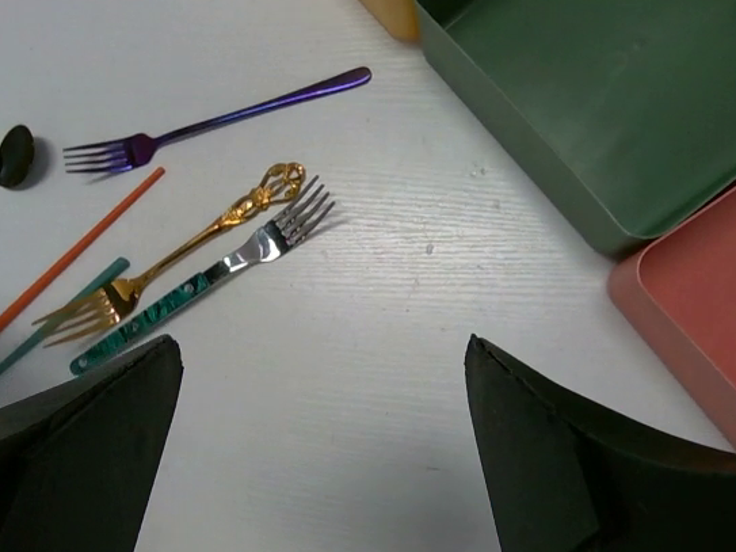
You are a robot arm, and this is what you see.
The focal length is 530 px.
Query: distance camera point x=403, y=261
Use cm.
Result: 32.6 cm.
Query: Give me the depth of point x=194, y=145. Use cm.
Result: 35.9 cm.
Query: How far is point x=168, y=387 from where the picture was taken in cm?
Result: 13.7 cm.
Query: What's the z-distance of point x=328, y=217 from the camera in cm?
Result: 33.7 cm.
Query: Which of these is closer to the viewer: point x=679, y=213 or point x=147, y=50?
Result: Point x=679, y=213.
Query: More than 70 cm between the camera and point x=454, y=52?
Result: No.
